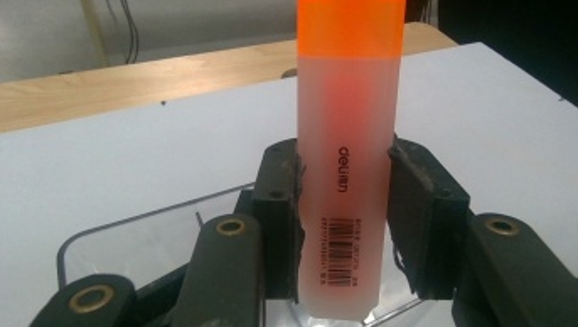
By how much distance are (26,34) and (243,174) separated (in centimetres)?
186.6

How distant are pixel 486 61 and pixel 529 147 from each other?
15.2 cm

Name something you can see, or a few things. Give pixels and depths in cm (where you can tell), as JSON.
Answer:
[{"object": "small clear plastic container", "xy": [107, 245]}, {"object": "orange highlighter", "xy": [344, 132], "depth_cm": 8.9}]

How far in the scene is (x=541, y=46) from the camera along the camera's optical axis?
0.827 meters

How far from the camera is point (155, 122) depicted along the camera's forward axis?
0.309m

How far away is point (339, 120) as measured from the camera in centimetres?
8.9

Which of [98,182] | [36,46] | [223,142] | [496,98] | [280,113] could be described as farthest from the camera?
[36,46]

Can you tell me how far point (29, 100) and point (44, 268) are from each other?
201 mm

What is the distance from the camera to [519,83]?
1.328 feet

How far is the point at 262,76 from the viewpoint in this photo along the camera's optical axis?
0.403m

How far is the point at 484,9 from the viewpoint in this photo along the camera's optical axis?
3.313 ft

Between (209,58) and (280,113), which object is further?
(209,58)

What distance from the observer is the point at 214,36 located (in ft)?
5.695

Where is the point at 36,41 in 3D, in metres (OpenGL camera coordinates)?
(-1.087, 0.527, -1.618)

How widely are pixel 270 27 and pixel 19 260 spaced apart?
178.4 centimetres

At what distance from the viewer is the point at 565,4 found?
0.761 m

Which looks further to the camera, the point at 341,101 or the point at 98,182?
the point at 98,182

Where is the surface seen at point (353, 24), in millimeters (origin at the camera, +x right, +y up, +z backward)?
(15, 31, -82)
